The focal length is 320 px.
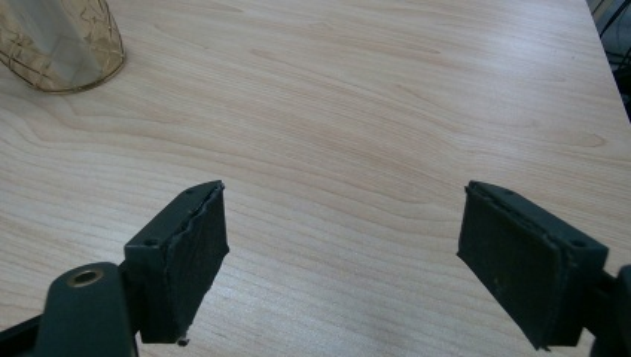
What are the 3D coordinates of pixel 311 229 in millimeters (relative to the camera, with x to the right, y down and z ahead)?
(-1, 25, 163)

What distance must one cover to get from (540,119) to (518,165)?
0.171ft

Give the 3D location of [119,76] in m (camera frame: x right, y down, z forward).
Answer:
(-0.138, -0.073, 0.228)

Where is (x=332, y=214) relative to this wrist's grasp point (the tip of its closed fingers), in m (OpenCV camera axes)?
(0.001, 0.010, 0.057)

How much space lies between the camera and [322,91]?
22.7 cm

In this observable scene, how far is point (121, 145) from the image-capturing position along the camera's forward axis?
0.626 feet

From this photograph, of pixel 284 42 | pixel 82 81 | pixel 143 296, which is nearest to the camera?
pixel 143 296

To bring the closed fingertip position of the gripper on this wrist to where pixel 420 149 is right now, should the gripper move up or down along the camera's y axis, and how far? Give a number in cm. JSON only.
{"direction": "up", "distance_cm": 2.7}

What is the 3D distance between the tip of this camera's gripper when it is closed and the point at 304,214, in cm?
5.9

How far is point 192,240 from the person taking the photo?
74 millimetres

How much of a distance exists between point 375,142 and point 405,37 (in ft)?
0.42

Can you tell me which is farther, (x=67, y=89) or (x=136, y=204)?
(x=67, y=89)

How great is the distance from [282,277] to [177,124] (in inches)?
4.71

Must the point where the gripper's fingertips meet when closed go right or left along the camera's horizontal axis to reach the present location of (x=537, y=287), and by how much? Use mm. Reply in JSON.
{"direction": "right", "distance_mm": 38}

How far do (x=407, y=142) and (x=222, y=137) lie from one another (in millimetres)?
114

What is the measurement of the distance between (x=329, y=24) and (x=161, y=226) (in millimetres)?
261

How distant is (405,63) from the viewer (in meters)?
0.25

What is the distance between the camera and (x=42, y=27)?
0.605 ft

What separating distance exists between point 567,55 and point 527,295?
28.7cm

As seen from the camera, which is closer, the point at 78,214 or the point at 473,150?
the point at 78,214

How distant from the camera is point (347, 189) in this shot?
17.9 centimetres

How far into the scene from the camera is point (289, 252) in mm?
156

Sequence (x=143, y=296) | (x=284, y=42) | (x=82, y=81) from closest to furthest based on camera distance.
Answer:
(x=143, y=296)
(x=82, y=81)
(x=284, y=42)

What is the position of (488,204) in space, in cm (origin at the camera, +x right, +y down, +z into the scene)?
(4.5, 0.6, 8.2)

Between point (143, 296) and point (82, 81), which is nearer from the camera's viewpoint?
point (143, 296)

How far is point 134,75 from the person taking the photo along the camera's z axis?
0.752 ft

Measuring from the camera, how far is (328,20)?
285 mm
